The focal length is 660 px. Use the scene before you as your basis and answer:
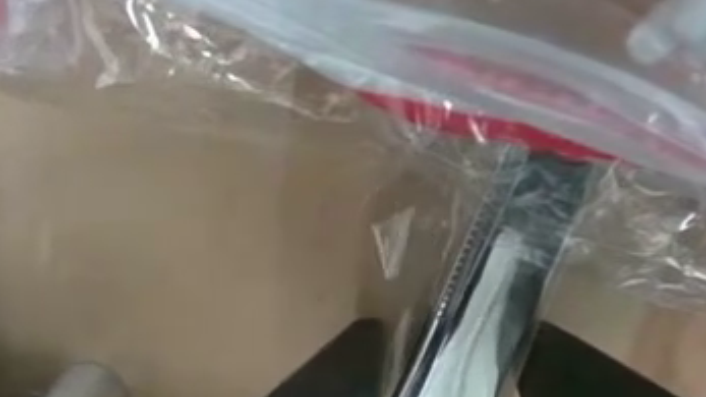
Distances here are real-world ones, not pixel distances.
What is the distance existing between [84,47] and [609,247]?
0.224 ft

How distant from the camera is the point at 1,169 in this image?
8.9cm

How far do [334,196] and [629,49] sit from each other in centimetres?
3.9

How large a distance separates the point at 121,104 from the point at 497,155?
46 millimetres

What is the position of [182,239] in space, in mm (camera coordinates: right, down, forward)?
(-22, 5, 88)

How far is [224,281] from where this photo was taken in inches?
3.58

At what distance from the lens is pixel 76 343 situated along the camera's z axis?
0.101 metres

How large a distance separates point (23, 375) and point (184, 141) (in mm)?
53

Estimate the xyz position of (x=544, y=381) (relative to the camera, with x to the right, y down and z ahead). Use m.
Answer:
(0.027, 0.026, 0.090)

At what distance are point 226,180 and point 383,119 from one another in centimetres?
2.2

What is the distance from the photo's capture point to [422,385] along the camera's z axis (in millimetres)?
92

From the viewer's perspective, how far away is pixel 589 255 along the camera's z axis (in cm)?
8.4

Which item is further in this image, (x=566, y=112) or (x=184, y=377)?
(x=184, y=377)

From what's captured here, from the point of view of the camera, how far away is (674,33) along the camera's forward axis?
6.7cm

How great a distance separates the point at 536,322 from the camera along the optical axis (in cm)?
8.9

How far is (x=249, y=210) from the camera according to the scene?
8.6 centimetres

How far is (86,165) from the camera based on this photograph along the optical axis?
0.086 m

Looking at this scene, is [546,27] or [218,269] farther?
[218,269]

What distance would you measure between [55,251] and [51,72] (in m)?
0.026

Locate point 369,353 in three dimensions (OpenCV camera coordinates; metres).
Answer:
(0.002, 0.021, 0.089)

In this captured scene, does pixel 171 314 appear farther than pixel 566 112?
Yes
